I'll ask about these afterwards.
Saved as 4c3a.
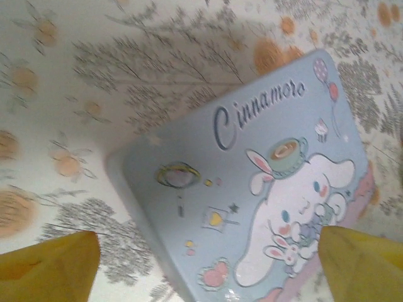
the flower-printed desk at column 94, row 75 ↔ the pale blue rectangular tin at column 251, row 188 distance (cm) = 13.2
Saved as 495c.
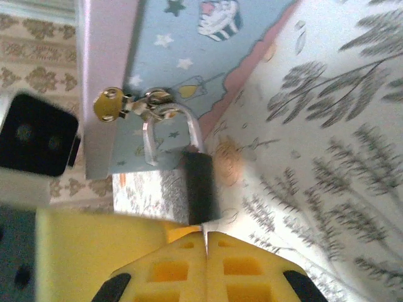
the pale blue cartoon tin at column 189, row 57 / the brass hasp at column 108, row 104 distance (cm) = 4.1
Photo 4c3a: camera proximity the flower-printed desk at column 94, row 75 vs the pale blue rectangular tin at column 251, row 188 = pale blue rectangular tin
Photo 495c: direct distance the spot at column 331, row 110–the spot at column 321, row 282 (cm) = 6.3
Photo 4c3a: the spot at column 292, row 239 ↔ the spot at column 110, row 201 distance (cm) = 12.4
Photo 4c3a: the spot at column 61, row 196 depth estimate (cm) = 15.7
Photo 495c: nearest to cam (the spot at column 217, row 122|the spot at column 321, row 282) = spot at column 321, row 282
